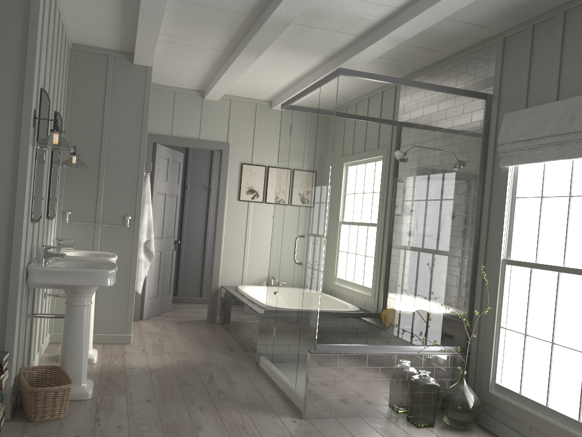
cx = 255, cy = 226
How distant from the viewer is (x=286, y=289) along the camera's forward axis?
4042mm

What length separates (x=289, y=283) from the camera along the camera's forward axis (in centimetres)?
400

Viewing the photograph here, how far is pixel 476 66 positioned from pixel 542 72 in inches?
26.6

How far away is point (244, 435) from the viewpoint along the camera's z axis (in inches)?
119

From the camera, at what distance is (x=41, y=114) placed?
127 inches

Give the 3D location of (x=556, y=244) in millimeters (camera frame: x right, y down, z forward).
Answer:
(1844, 110, 3085)

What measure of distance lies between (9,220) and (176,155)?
12.0ft

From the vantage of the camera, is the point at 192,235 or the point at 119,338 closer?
the point at 119,338

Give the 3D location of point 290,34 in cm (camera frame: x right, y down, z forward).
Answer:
(28, -151, 397)

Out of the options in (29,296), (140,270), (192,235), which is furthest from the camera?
(192,235)

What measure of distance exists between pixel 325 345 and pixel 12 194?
219 centimetres

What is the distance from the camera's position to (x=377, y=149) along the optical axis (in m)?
3.47

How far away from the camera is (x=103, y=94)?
474cm

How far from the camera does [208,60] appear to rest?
481cm

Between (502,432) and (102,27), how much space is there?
4.25 m

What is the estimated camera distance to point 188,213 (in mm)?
7324

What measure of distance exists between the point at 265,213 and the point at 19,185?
3.65m

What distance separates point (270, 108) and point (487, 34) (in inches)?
118

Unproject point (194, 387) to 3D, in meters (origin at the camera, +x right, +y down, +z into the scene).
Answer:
(-0.47, 1.22, 3.79)

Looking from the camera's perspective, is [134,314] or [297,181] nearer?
[297,181]

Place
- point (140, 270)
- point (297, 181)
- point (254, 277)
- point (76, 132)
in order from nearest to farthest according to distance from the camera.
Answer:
point (297, 181)
point (76, 132)
point (140, 270)
point (254, 277)

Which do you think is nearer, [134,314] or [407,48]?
[407,48]

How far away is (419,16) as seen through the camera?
321cm
